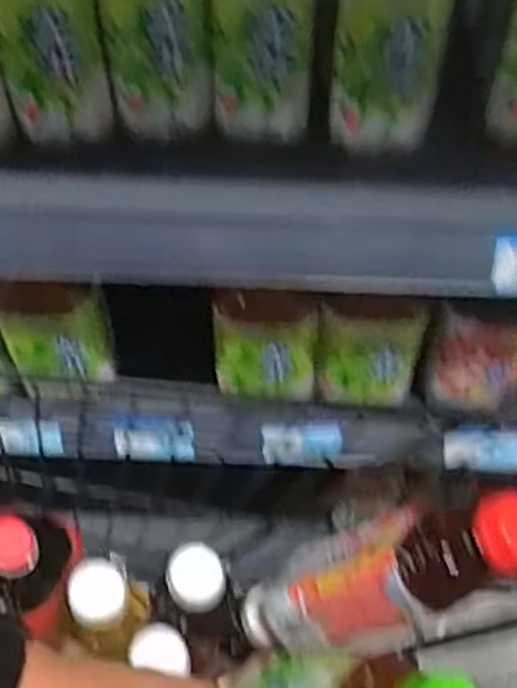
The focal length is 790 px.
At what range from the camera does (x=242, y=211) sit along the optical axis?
56.0 centimetres

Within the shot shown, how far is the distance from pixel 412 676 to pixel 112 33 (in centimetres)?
42.3

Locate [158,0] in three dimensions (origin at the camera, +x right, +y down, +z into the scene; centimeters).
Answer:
(-6.1, -20.8, 50.3)

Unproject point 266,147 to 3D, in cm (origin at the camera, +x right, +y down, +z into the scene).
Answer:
(0.6, -14.1, 58.7)

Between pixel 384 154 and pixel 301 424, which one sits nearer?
pixel 384 154

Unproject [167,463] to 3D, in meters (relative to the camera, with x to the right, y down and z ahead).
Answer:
(-0.094, 0.123, 0.804)

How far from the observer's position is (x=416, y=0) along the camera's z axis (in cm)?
50.2

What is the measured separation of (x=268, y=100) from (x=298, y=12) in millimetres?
73

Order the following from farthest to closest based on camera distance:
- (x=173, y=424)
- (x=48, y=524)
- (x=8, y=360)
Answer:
(x=173, y=424)
(x=8, y=360)
(x=48, y=524)

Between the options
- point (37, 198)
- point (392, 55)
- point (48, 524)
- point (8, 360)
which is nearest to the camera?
point (392, 55)

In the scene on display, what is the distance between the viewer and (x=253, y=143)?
23.08 inches

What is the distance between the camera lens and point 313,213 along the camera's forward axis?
0.56 meters

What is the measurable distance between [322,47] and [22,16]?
190 mm

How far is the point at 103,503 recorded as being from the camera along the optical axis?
806 millimetres

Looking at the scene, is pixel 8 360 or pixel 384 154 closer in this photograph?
pixel 384 154

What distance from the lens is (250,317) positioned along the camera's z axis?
25.83 inches

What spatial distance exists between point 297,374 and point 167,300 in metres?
0.15

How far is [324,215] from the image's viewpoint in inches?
22.01

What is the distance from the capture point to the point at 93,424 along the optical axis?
0.76 metres

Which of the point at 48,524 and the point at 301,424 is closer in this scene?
the point at 48,524

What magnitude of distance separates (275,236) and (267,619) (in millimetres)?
267

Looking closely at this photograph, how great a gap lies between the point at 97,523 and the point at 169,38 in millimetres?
488

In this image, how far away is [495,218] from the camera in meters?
0.57
